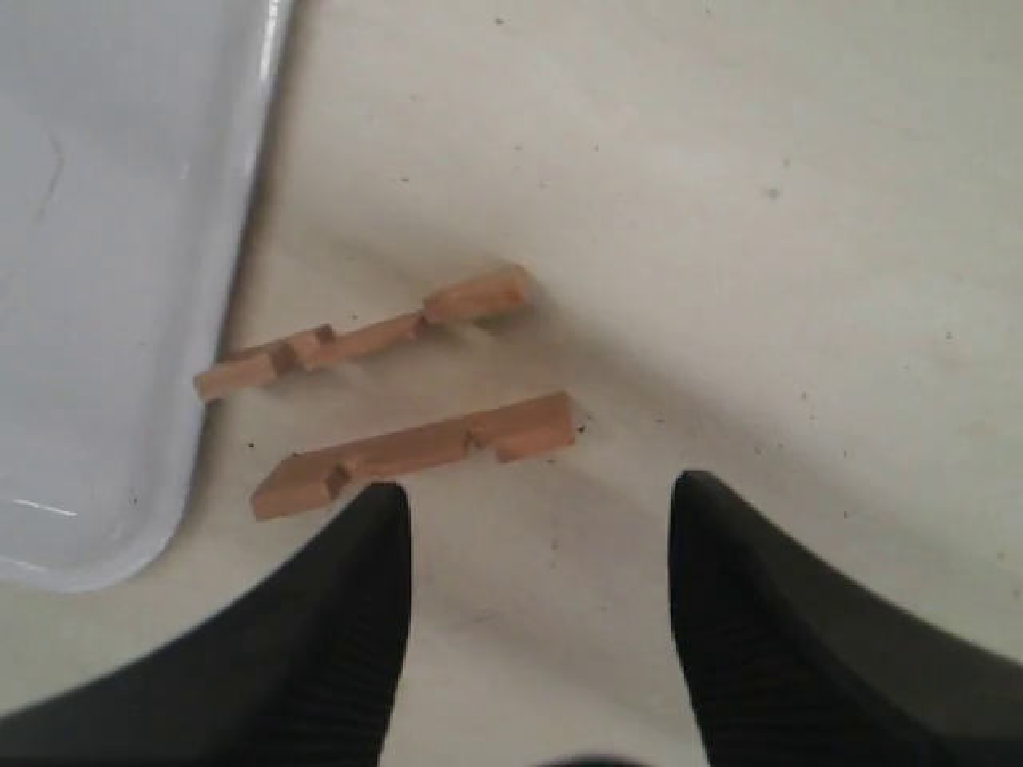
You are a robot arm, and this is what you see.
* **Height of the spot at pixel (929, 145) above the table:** 0.0 cm
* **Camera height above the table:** 19.4 cm
